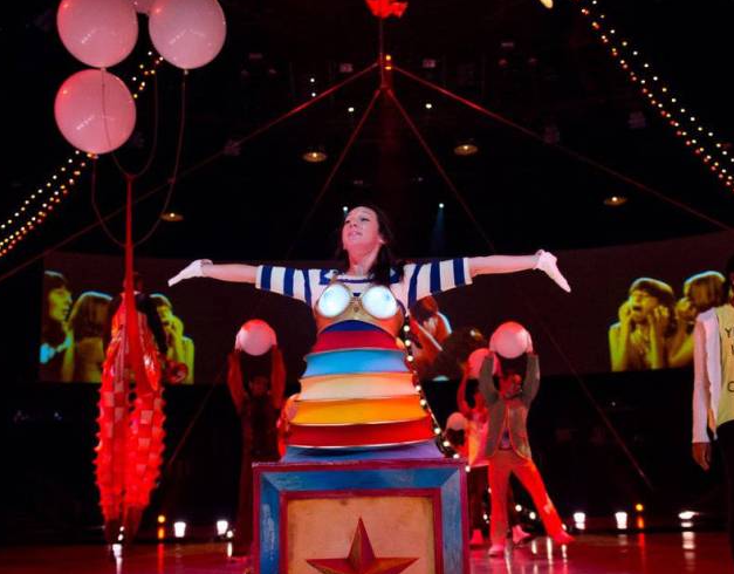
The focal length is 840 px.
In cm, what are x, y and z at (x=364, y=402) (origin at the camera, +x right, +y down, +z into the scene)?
(-1, 38, 273)

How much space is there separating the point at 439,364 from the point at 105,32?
8329 mm

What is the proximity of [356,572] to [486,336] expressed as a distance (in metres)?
9.60

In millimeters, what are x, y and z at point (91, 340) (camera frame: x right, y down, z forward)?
(-3722, 725, 11453)

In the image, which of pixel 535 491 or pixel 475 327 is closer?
pixel 535 491

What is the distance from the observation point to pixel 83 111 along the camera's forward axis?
189 inches

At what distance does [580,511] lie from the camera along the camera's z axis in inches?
477

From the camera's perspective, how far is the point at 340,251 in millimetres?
3277

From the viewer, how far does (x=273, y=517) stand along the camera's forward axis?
251cm

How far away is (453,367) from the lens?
1238 cm

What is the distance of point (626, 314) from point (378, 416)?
966 centimetres

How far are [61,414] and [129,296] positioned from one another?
313 inches

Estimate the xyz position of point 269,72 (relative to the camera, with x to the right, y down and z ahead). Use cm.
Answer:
(-116, -257, 1024)

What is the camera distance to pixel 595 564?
222 inches

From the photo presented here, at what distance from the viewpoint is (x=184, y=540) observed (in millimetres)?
8794

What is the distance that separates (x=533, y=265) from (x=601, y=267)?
923cm

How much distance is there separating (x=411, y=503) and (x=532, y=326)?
9733 mm

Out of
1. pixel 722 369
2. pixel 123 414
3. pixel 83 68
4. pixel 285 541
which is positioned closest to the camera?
pixel 285 541

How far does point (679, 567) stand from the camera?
17.1ft

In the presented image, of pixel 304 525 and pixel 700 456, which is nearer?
pixel 304 525

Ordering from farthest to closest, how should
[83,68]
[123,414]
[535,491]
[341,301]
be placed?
[83,68] > [535,491] > [123,414] > [341,301]

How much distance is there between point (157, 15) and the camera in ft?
15.9
